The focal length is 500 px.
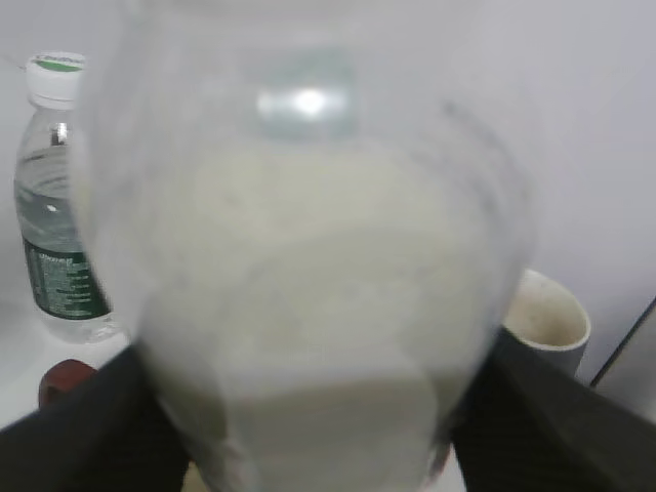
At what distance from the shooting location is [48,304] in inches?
11.46

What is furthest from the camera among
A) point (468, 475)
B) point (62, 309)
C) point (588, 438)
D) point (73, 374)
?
point (62, 309)

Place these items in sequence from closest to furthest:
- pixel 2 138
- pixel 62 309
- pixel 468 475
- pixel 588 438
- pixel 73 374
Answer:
pixel 588 438, pixel 468 475, pixel 73 374, pixel 62 309, pixel 2 138

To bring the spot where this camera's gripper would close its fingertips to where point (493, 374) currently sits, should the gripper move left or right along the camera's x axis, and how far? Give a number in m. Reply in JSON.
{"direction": "right", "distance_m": 0.029}

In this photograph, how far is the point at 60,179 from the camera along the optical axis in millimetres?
256

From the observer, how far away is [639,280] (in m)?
0.322

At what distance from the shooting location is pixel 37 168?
0.837 feet

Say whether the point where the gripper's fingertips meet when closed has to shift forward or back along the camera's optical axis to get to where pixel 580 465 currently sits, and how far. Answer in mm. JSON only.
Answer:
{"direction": "back", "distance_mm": 62}

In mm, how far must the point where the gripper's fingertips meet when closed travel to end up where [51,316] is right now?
238

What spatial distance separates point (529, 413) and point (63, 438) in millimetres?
63

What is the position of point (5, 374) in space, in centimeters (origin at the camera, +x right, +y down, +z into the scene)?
(-18.0, 8.2, 28.2)

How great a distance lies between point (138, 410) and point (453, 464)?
0.260 metres

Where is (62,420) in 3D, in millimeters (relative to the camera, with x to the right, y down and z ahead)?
(-37, 27, 70)

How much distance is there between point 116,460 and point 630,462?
0.209 feet

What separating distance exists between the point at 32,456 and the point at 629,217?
332 mm

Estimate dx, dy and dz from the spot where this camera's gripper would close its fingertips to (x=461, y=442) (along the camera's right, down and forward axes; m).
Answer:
(0.028, 0.019, -0.017)

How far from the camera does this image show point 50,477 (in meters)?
0.056

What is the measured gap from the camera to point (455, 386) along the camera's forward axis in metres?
0.105

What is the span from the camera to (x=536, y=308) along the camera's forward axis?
327 mm

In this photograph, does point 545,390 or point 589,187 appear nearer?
point 545,390

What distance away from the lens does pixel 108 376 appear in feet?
0.270

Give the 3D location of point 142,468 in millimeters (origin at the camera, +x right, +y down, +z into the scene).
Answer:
(-29, 37, 77)

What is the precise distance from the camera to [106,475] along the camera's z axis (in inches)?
2.50

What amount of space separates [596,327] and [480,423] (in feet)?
0.989

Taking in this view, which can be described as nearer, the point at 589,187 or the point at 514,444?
the point at 514,444

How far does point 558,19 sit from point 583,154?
8.0 cm
